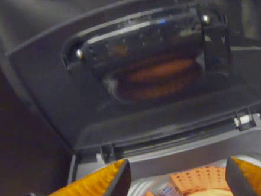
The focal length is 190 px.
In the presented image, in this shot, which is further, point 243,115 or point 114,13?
point 243,115

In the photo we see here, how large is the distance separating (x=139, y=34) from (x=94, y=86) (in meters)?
0.09

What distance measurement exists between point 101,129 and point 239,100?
0.21 meters

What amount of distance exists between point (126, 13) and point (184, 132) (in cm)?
20.9

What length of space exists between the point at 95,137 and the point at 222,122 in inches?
7.90

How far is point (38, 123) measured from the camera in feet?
0.94

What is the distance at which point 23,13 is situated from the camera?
0.38 metres

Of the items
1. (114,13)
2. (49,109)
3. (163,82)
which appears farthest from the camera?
(49,109)

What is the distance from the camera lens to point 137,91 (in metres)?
0.24

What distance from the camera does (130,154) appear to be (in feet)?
0.98

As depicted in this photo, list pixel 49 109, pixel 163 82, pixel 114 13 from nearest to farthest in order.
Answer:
pixel 114 13, pixel 163 82, pixel 49 109

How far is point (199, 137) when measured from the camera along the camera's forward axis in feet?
0.92

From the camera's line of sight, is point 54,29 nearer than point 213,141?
Yes

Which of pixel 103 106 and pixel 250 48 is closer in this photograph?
pixel 250 48

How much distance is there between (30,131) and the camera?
0.872 ft

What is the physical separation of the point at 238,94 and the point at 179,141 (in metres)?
0.12

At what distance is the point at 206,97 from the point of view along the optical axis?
0.25 m

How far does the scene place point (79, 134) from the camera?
29.9cm

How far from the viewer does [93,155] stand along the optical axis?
318mm

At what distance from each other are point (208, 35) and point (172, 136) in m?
0.18

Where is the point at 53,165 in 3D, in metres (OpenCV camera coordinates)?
(-0.134, 0.126, 0.286)

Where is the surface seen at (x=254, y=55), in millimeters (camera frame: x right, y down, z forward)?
(154, -62, 203)

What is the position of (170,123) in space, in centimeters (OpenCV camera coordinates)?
(5.8, 4.4, 28.1)
